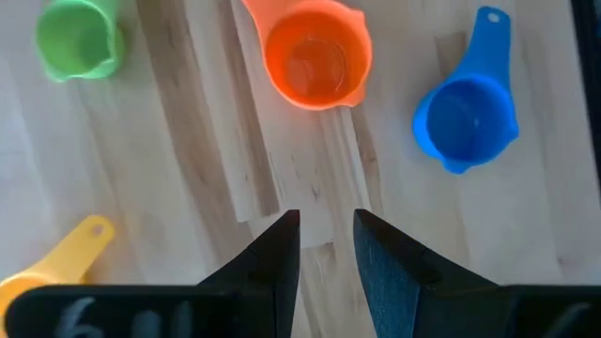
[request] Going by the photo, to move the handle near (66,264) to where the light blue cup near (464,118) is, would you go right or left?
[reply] right
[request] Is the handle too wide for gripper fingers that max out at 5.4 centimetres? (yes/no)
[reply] No.
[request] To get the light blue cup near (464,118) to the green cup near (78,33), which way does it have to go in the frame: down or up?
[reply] up
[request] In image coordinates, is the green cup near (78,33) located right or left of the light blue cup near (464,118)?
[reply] left
